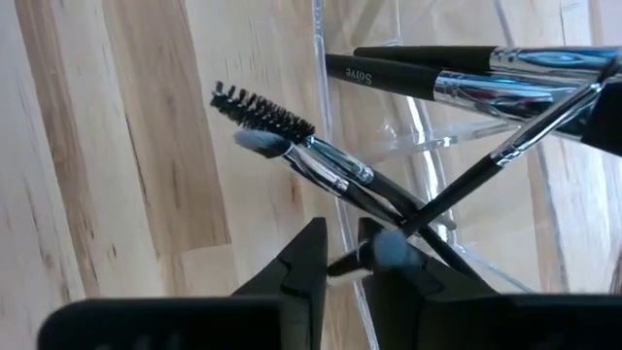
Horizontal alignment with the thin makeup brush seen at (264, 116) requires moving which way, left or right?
Left.
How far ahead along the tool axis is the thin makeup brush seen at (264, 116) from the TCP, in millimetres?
13 millimetres.
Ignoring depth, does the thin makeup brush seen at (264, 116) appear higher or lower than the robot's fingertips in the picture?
Higher.
